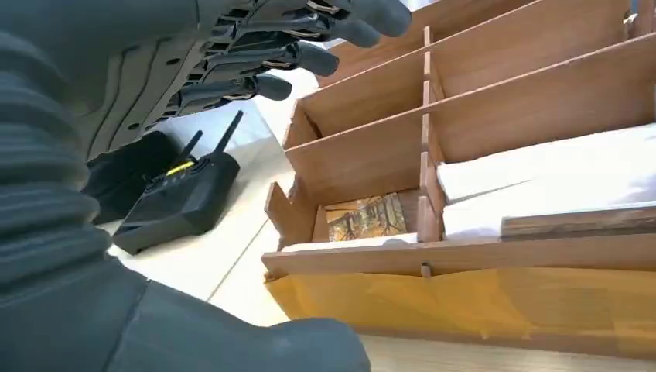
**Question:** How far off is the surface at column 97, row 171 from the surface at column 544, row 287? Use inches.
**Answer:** About 29 inches, straight-line.

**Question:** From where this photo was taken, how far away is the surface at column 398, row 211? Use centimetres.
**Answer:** The camera is 21 centimetres from the surface at column 398, row 211.

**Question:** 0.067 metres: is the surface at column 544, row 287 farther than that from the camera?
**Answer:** Yep.

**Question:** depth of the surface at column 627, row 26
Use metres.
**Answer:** Approximately 0.17 metres.

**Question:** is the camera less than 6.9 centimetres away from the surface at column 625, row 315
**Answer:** Nope.

